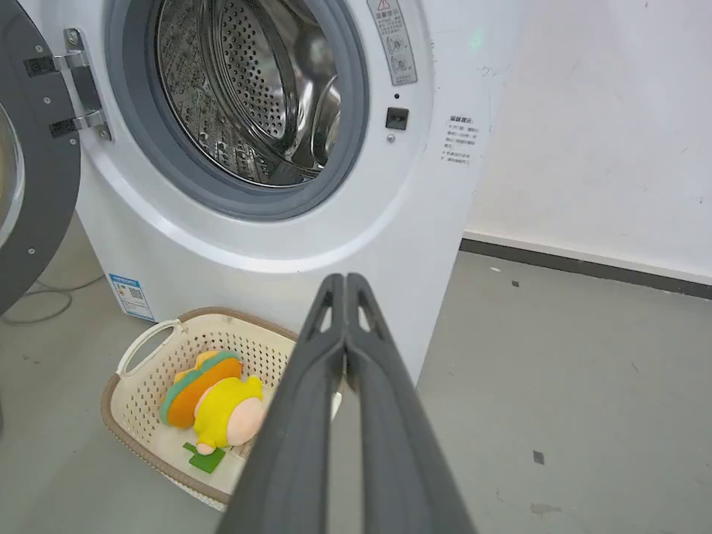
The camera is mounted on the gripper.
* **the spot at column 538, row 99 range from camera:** 0.78 meters.
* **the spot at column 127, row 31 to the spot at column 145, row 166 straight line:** 0.18 meters.
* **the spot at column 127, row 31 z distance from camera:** 0.41 meters.
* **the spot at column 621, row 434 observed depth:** 0.65 meters.
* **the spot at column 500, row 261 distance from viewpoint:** 1.04 meters.
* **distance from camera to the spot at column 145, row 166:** 0.52 meters.
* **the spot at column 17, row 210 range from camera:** 0.43 meters.
